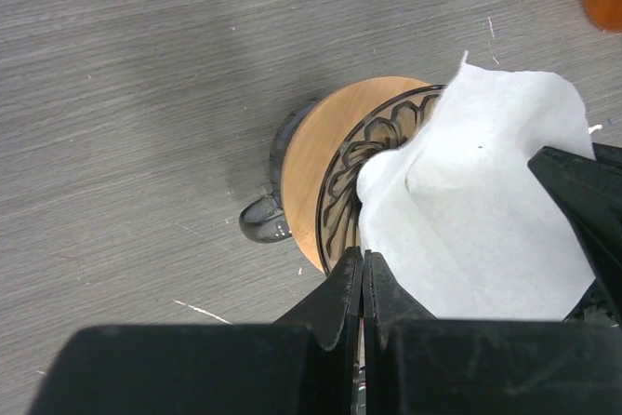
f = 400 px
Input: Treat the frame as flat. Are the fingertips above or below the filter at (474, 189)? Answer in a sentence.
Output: The fingertips appear below the filter at (474, 189) in the frame.
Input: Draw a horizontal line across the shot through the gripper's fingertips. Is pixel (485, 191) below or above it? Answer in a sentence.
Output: In the shot, pixel (485, 191) is above the gripper's fingertips.
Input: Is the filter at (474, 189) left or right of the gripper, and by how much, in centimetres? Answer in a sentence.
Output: The horizontal offset in the image from the tool tip to the filter at (474, 189) is 4.9 cm to the right.
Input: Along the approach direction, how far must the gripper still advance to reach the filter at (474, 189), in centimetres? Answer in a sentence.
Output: Projected onto the approach axis, the distance from the fingertips to the filter at (474, 189) comes to 3.5 cm.
